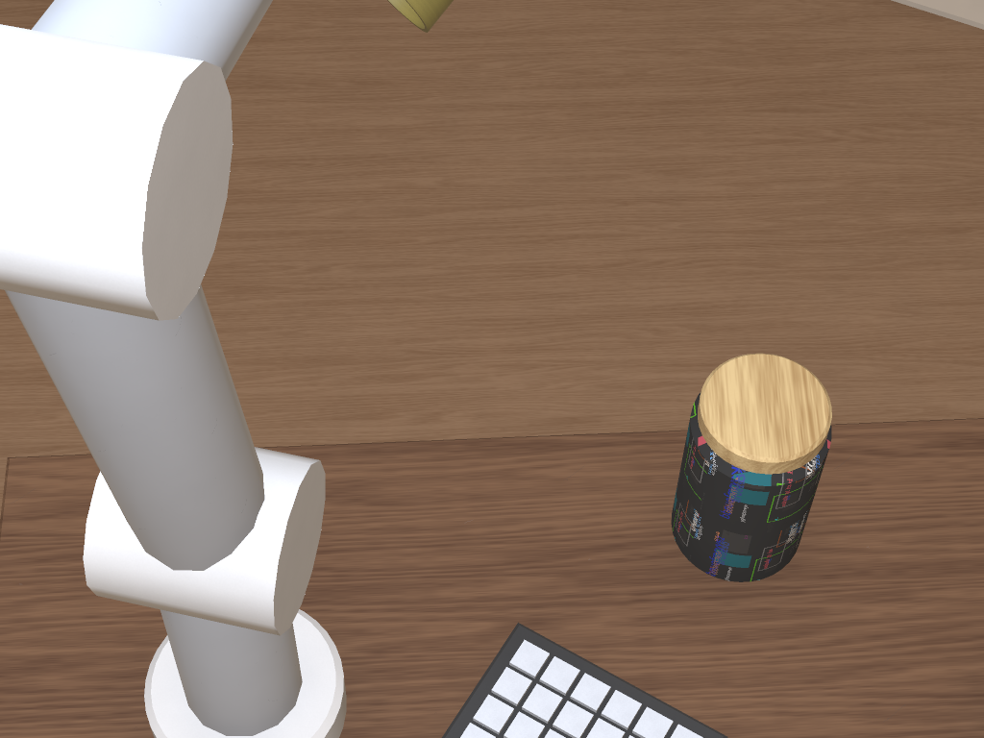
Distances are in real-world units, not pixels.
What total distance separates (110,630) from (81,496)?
9.2 centimetres

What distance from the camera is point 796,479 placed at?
3.049ft

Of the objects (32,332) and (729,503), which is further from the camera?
(729,503)

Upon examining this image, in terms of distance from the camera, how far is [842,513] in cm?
104.7

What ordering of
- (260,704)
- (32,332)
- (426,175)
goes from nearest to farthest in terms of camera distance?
(32,332), (260,704), (426,175)

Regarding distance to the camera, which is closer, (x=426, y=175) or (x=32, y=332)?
(x=32, y=332)

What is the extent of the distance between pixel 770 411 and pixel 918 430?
7.45 inches

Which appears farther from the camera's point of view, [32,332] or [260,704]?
[260,704]

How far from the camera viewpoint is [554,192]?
7.438 feet

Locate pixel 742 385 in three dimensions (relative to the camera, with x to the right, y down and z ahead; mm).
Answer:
(132, 9, 939)

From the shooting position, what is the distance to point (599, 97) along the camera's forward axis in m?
2.36

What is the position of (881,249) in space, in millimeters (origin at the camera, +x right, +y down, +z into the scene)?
(485, -149, 2222)

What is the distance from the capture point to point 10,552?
102.3 centimetres

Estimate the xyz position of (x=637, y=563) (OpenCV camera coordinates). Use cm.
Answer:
(8.4, 11.2, 102.5)

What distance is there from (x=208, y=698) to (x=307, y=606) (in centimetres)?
12.5

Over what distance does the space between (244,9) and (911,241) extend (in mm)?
1724

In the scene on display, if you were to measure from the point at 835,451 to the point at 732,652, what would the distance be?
0.499 feet

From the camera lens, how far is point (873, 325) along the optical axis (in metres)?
2.15

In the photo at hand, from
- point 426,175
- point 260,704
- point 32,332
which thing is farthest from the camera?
point 426,175

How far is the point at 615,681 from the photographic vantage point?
96.6cm

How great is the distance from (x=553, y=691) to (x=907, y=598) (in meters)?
0.21

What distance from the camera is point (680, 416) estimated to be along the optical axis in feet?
6.80

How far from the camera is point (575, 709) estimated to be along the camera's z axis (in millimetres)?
953
